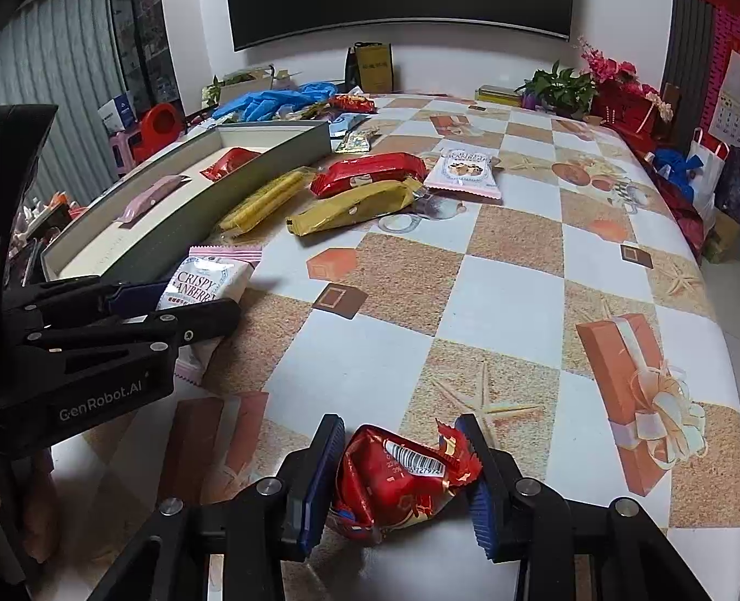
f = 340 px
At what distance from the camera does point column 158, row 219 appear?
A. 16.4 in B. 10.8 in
B. 10.8 in
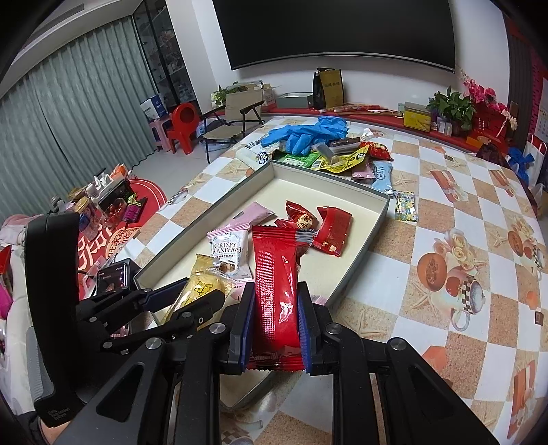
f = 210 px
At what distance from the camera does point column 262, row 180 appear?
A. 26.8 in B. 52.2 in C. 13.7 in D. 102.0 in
C. 13.7 in
